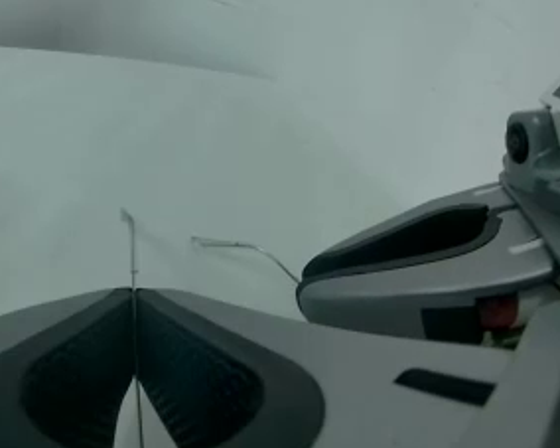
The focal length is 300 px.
What's the camera's distance to the spot at (263, 180), in cm? Roughly is fine. Return JSON.
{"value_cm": 28}
What's the camera's distance to the spot at (115, 85), in cm? Roughly is fine. Return JSON.
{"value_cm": 27}
What's the camera's distance to the spot at (188, 281), in cm? Roughly is fine. Return JSON.
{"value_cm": 16}
What's the camera's distance to the spot at (389, 149), in cm? Roughly is fine. Return JSON.
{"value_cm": 64}
What's the camera's distance to the spot at (318, 137), in cm? Roughly is fine. Return JSON.
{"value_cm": 43}
What's the camera's distance to the spot at (279, 99), in cm? Roughly is fine. Return JSON.
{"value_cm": 48}
What depth does the camera see the spot at (330, 316) at, in cm? Roughly is fine. Return JSON.
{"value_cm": 14}
Find the distance between the spot at (263, 180) and the spot at (330, 316). (Unit: cm) Roughly is fine. Return JSON.
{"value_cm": 16}
